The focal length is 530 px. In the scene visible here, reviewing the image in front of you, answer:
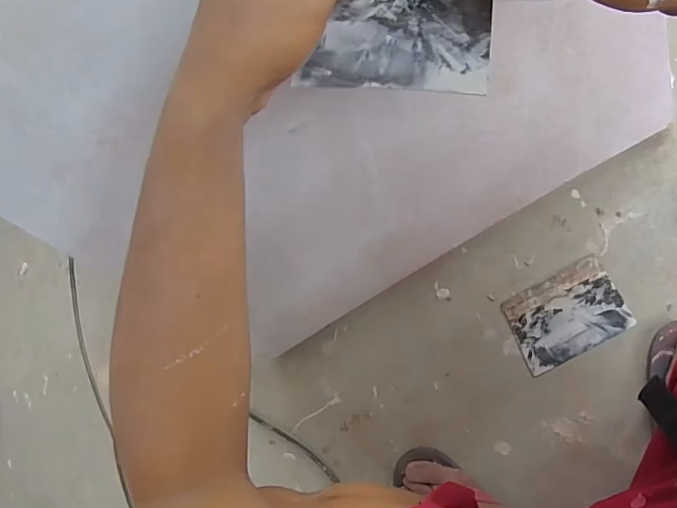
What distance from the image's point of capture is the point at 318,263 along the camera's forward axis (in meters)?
0.55

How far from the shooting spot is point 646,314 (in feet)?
1.80

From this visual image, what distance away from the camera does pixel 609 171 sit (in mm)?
579

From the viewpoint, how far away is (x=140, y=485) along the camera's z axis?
0.23m

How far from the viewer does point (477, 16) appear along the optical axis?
255 millimetres
